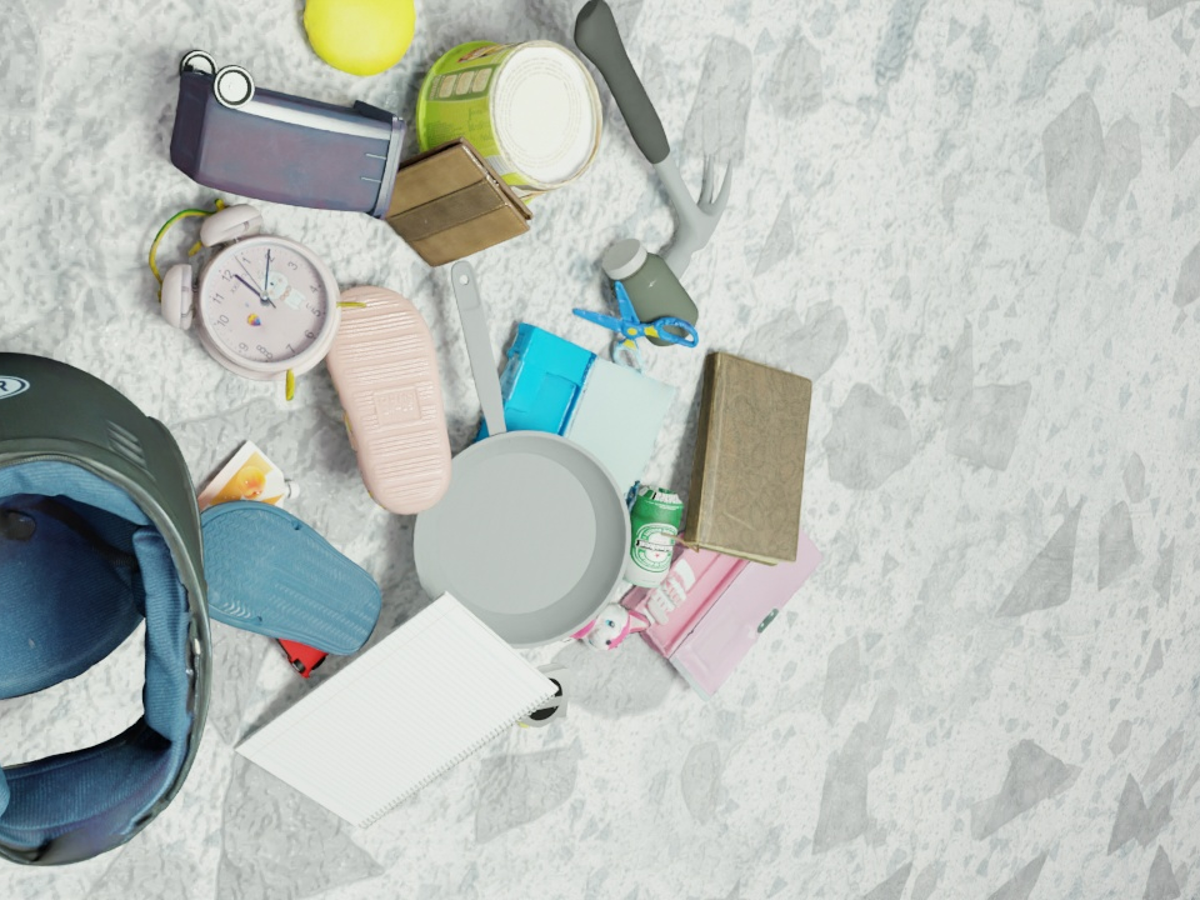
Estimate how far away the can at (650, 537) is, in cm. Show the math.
Edge pixels: (660, 488), (644, 588)
Actual size parallel to the image plane ≈ 10.7 cm
Apparent size = √((660 − 644)² + (588 − 488)²) = 101 px
Focal length ≈ 1150 px
Depth = focal length × actual size / apparent size = 1150 × 10.7 / 101 = 121.8 cm
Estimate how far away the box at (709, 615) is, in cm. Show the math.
Edge pixels: (673, 668), (806, 535)
Actual size parallel to the image plane ≈ 21.4 cm
Apparent size = √((806 − 673)² + (668 − 535)²) = 188 px
Depth = focal length × actual size / apparent size = 1150 × 21.4 / 188 = 130.9 cm
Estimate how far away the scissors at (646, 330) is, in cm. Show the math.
Edge pixels: (572, 310), (699, 339)
Actual size parallel to the image plane ≈ 12.7 cm
Apparent size = √((699 − 572)² + (339 − 310)²) = 130 px
Depth = focal length × actual size / apparent size = 1150 × 12.7 / 130 = 112.3 cm
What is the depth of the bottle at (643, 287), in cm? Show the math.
Edge pixels: (624, 238), (693, 326)
Actual size parallel to the image plane ≈ 11.0 cm
Apparent size = √((693 − 624)² + (326 − 238)²) = 112 px
Depth = focal length × actual size / apparent size = 1150 × 11.0 / 112 = 112.9 cm
